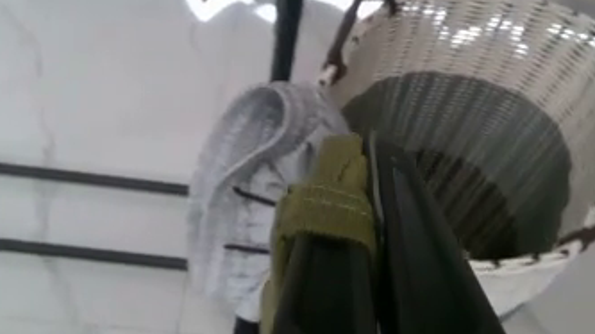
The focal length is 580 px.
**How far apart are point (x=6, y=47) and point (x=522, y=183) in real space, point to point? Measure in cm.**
approximately 102cm

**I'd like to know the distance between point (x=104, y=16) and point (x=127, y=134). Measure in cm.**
approximately 33cm

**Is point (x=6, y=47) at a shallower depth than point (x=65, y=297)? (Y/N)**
N

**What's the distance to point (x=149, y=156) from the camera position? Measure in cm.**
approximately 107cm

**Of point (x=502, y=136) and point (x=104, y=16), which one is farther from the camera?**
point (x=104, y=16)

